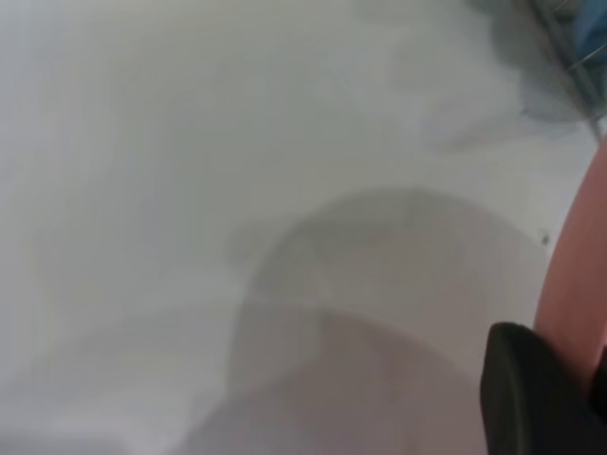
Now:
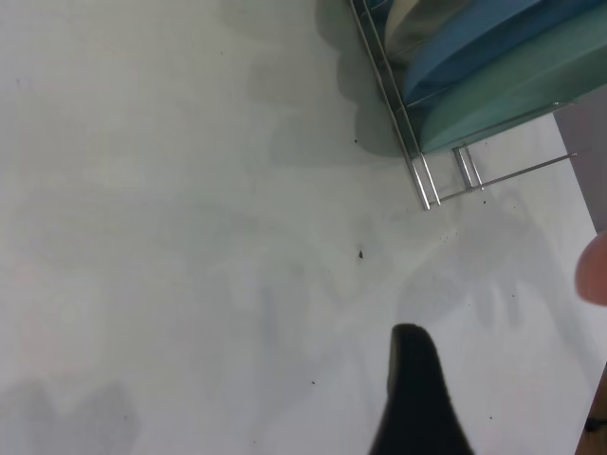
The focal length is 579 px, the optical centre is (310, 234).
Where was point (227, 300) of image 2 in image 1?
[392, 305]
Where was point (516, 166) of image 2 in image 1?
out of view
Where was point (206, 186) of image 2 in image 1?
[355, 186]
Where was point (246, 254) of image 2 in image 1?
[407, 253]
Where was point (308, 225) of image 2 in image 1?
[476, 212]
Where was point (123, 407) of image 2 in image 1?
[297, 424]
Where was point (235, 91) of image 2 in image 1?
[376, 83]
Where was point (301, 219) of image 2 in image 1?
[466, 207]
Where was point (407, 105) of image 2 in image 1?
[583, 59]
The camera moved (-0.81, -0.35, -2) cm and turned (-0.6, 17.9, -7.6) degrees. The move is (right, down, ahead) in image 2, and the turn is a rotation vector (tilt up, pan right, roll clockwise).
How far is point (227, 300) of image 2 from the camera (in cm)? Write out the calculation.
In image 1: (392, 305)
Lens distortion: small
Without the rotation = (392, 305) rotated by (0.6, -17.9, 7.6) degrees = (200, 297)
Disparity in x = 200 − 227 = -27 px
Pixels from centre = 200 − 310 = -110 px
Depth = (focal length × move right − pixels from centre × move ahead) ÷ disparity = (579 × (-0.81) − (-110) × (-2)) ÷ (-27) = (-468.99 − 220) ÷ (-27) = -688.99 ÷ (-27) = 25.5 cm
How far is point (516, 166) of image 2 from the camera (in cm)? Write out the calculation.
In image 1: out of view, so can't triangulate
Depth ≈ 57.3 cm
